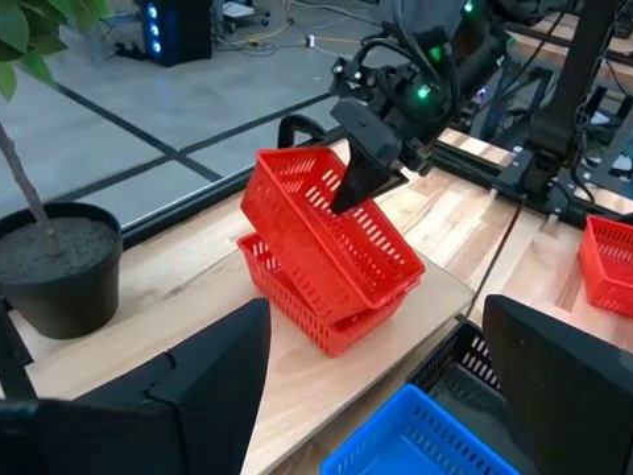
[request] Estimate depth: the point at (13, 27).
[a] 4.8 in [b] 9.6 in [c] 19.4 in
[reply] b
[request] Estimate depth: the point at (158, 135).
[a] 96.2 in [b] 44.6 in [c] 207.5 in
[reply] a
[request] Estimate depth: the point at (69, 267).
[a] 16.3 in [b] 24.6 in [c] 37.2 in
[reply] a
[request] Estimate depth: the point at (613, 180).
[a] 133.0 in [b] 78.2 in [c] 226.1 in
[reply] b
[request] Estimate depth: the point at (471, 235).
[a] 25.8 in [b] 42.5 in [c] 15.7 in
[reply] a
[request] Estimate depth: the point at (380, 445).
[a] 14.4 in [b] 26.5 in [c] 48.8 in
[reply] a
